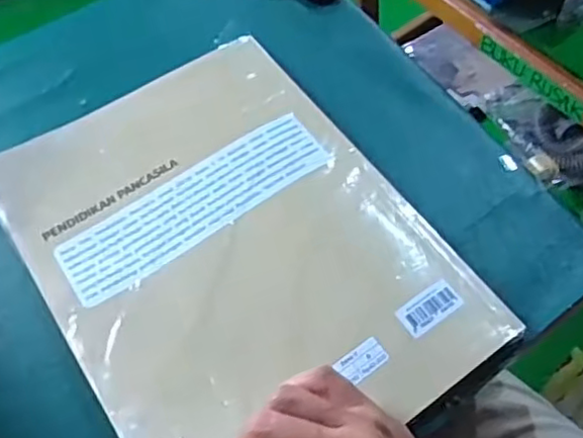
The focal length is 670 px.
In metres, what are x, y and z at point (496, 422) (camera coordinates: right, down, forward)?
(0.161, 0.159, 0.512)

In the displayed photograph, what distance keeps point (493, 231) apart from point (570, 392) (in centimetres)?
56.2

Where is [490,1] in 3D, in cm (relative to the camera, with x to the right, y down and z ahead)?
(28.5, -31.1, 92.0)

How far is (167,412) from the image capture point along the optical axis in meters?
0.362

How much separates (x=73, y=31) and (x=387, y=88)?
0.244m

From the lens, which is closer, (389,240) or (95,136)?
(389,240)

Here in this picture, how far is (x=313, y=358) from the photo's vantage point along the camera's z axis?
374mm

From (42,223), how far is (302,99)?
186 mm

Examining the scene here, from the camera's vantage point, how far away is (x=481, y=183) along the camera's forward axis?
427mm

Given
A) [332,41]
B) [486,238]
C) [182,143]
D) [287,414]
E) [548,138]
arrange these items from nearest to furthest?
[287,414] < [486,238] < [182,143] < [332,41] < [548,138]

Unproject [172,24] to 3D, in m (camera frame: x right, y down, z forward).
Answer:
(-0.090, -0.150, 0.530)

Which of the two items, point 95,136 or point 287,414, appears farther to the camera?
point 95,136

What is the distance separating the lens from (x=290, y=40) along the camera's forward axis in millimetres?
519

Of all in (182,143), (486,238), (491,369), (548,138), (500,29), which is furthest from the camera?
(548,138)

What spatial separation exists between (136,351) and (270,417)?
4.11 inches

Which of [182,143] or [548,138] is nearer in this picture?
[182,143]

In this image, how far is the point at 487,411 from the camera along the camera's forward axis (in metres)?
0.520

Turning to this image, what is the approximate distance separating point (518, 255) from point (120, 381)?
0.240 meters

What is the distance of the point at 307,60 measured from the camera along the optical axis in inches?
20.05

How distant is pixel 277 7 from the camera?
1.754 ft

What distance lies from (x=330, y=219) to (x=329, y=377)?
4.37 inches

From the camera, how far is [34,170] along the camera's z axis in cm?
45.7

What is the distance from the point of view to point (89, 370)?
0.379 metres
